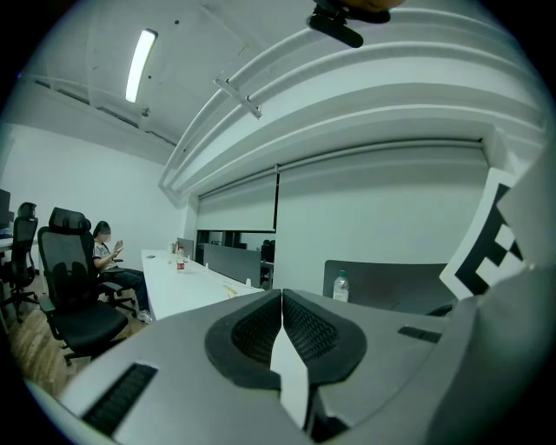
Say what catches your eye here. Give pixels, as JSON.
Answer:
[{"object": "seated person", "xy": [103, 251]}, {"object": "water bottle", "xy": [340, 288]}]

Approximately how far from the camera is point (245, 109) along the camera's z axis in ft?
2.618

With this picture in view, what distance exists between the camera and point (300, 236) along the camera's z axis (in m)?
1.010

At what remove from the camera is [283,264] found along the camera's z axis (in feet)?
3.484

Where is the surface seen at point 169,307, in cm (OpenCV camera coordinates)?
(-52.3, 39.6, 45.3)

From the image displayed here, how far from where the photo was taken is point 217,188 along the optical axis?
1.805 m

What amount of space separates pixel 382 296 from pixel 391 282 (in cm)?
7.4

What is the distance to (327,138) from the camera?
2.658 feet

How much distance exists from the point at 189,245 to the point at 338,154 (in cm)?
192.6

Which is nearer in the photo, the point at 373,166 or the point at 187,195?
the point at 373,166

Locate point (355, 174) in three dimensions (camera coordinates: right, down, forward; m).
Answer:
(0.534, -0.352, 0.822)

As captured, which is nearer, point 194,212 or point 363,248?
point 363,248

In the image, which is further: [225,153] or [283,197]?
[225,153]

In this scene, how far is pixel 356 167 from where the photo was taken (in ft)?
2.695

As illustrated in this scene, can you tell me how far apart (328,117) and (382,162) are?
0.509 meters

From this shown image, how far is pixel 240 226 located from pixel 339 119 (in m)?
1.335

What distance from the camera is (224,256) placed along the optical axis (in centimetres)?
107.4

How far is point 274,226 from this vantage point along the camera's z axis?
3.859ft
